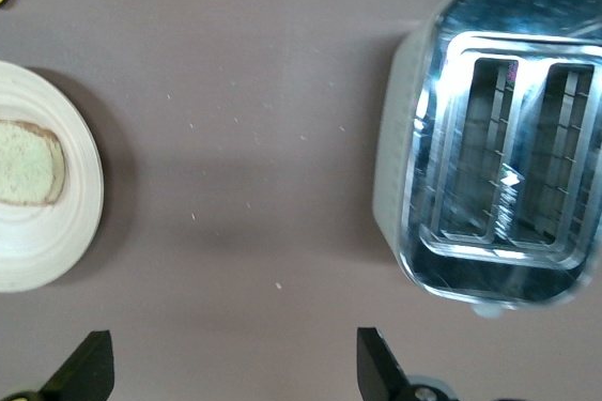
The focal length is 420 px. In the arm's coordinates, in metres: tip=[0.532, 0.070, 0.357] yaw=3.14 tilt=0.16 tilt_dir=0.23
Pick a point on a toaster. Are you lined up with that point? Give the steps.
Toaster: pixel (489, 186)
Spot straight below the gripper: (294, 189)
Error right in the picture ≈ 0.165 m
Error up in the picture ≈ 0.031 m
Picture right, in the arm's axes = (cos(yaw), sin(yaw)) = (cos(3.14), sin(3.14)) = (-1.000, 0.002)
Picture up, in the arm's axes = (-sin(yaw), cos(yaw)) = (-0.002, -1.000)
Move = error right · picture right + error up · picture up = 0.165 · (-1.000, 0.002) + 0.031 · (-0.002, -1.000) = (-0.165, -0.031) m
Goal = tip + move = (0.532, 0.070) + (-0.165, -0.031) = (0.367, 0.039) m
Distance to move = √((-0.165)² + (-0.031)²) = 0.168 m
Lined up (within 0.02 m)? 0.168 ≥ 0.02, so no
